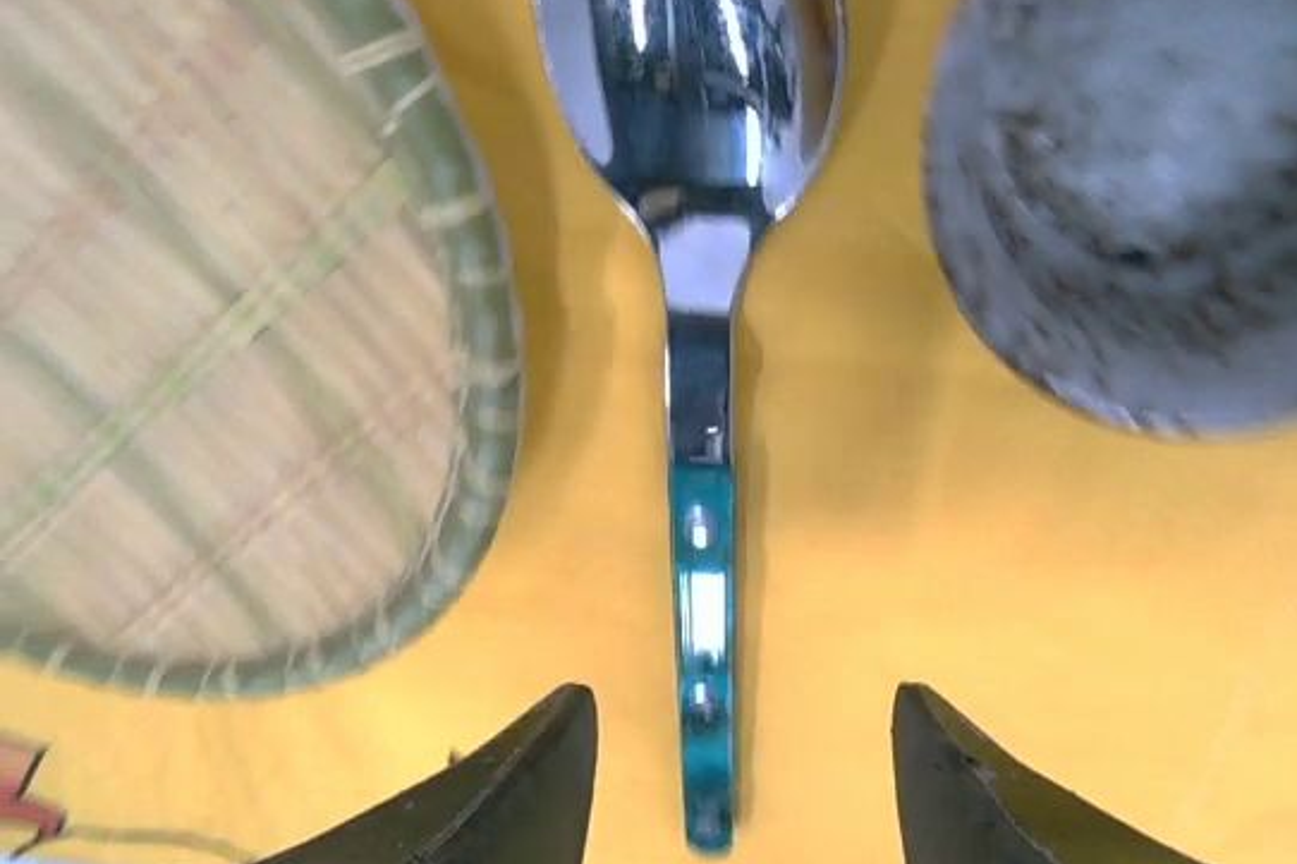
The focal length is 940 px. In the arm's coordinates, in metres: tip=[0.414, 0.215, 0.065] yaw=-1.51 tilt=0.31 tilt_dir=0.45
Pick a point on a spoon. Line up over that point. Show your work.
Spoon: pixel (695, 585)
Spot straight below the gripper: (772, 544)
Gap right in the image ≈ -0.014 m
Gap up in the image ≈ -0.005 m
Image right, in the arm's axes = (cos(yaw), sin(yaw)) = (cos(-1.51), sin(-1.51)) = (0.061, -0.998)
Image up, in the arm's axes = (-sin(yaw), cos(yaw)) = (0.998, 0.061)
Move = gap right × image right + gap up × image up = -0.014 × (0.061, -0.998) + (-0.005) × (0.998, 0.061) = (-0.006, 0.014) m
Target = tip + move = (0.414, 0.215) + (-0.006, 0.014) = (0.408, 0.229) m
Length of the move = √((-0.006)² + 0.014²) = 0.015 m
Lined up before moving (within 0.02 m)? 0.015 < 0.02, so yes
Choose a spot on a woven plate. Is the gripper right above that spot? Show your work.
Woven plate: pixel (216, 345)
Spot straight below the gripper: (772, 544)
Gap right in the image ≈ -0.100 m
Gap up in the image ≈ 0.039 m
Image right, in the arm's axes = (cos(yaw), sin(yaw)) = (cos(-1.51), sin(-1.51)) = (0.061, -0.998)
Image up, in the arm's axes = (-sin(yaw), cos(yaw)) = (0.998, 0.061)
Move = gap right × image right + gap up × image up = -0.100 × (0.061, -0.998) + 0.039 × (0.998, 0.061) = (0.033, 0.102) m
Target = tip + move = (0.414, 0.215) + (0.033, 0.102) = (0.447, 0.317) m
Length of the move = √(0.033² + 0.102²) = 0.107 m
Lined up (within 0.02 m)? 0.107 ≥ 0.02, so no
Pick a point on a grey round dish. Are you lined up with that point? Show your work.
Grey round dish: pixel (1221, 178)
Spot straight below the gripper: (772, 544)
Gap right in the image ≈ 0.063 m
Gap up in the image ≈ 0.074 m
Image right, in the arm's axes = (cos(yaw), sin(yaw)) = (cos(-1.51), sin(-1.51)) = (0.061, -0.998)
Image up, in the arm's axes = (-sin(yaw), cos(yaw)) = (0.998, 0.061)
Move = gap right × image right + gap up × image up = 0.063 × (0.061, -0.998) + 0.074 × (0.998, 0.061) = (0.078, -0.058) m
Target = tip + move = (0.414, 0.215) + (0.078, -0.058) = (0.492, 0.157) m
Length of the move = √(0.078² + (-0.058)²) = 0.097 m
Lined up (within 0.02 m)? 0.097 ≥ 0.02, so no
